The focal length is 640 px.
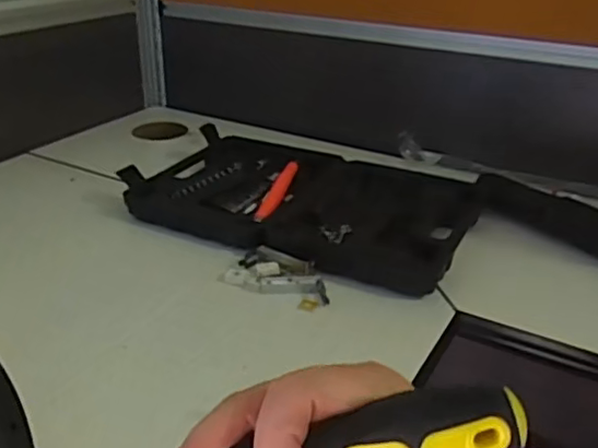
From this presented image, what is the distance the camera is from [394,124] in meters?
0.849

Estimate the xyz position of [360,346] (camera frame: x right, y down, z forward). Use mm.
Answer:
(48, 96, 508)

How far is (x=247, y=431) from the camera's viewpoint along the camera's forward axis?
230 millimetres

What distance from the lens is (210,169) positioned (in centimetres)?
75.3

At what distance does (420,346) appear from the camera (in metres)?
0.507

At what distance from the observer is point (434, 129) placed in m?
0.782

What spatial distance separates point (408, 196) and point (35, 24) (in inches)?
19.52

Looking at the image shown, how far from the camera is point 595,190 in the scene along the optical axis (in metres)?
0.707

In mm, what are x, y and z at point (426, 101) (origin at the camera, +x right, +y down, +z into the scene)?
(156, -150, 782)

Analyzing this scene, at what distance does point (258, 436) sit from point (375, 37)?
25.39 inches

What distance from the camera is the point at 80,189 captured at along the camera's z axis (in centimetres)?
73.7

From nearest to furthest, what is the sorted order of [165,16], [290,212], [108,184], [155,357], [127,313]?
1. [155,357]
2. [127,313]
3. [290,212]
4. [108,184]
5. [165,16]

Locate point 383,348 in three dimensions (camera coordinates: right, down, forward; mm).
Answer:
(66, 97, 506)

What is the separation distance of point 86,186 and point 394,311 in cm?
40.2

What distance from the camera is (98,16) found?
846 millimetres

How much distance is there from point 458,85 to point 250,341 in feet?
1.405

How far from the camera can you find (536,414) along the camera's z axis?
0.563 m

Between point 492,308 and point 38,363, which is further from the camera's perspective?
point 492,308

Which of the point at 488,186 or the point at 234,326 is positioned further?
the point at 488,186

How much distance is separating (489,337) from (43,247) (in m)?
0.427

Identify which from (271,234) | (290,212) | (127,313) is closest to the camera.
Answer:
(127,313)

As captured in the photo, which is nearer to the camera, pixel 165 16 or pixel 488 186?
pixel 488 186

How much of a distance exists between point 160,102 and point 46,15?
0.259 m
